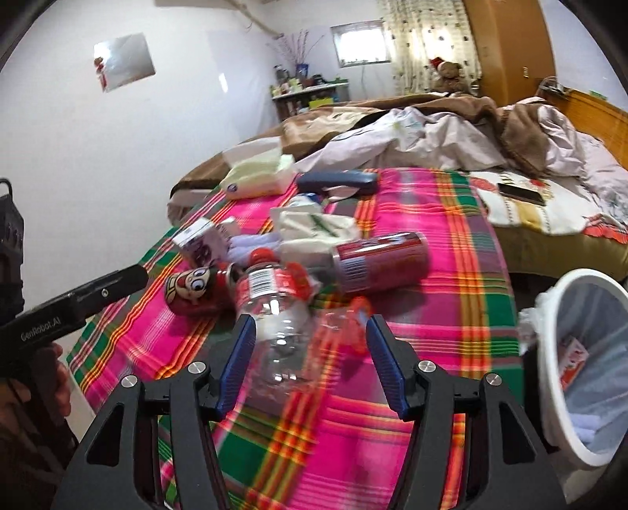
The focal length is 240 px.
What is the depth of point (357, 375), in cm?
17.2
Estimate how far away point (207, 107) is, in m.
1.456
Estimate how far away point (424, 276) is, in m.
0.202
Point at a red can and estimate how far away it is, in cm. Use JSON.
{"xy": [382, 263], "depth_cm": 19.5}
